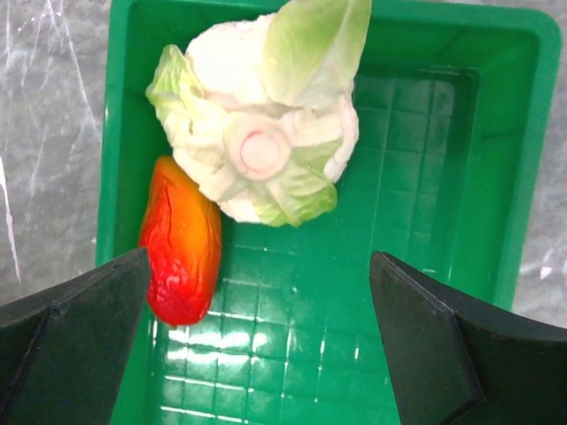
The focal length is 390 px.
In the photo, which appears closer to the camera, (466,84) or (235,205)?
(235,205)

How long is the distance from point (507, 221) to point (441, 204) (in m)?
0.06

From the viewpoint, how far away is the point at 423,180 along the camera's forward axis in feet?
0.90

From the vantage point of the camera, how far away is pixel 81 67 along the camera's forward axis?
0.28 metres

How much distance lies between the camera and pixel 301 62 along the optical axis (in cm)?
18.8

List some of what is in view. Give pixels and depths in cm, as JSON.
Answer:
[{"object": "pale leafy vegetable", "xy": [263, 150], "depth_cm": 19.0}, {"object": "green tray", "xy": [432, 177], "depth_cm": 27.2}]

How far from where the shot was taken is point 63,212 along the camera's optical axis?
0.29 meters

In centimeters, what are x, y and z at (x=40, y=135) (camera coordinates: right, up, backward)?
(-18.8, 5.9, -28.9)

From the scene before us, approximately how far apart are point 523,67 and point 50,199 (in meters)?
0.33

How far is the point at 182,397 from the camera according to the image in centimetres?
30.2

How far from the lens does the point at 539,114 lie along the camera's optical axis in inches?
8.12

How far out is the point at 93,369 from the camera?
0.10 metres

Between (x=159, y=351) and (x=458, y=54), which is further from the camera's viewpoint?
(x=159, y=351)

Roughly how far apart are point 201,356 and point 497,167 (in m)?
0.25

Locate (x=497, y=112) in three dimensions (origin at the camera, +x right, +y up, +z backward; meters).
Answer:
(0.132, 0.061, -0.238)

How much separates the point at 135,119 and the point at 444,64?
0.670 feet

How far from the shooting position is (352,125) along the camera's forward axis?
0.697 ft

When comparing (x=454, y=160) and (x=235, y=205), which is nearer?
(x=235, y=205)
